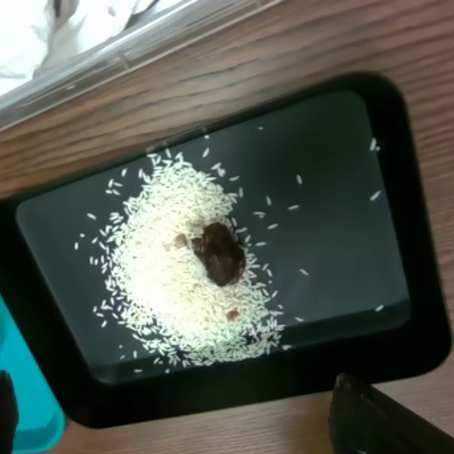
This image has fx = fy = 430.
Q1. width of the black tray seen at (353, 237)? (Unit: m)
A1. Approx. 0.190 metres

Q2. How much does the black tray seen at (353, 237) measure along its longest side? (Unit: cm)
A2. Approx. 27.5 centimetres

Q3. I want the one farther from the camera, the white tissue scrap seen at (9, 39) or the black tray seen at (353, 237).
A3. The black tray

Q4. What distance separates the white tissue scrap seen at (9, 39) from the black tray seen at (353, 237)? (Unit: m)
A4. Approx. 0.231 metres

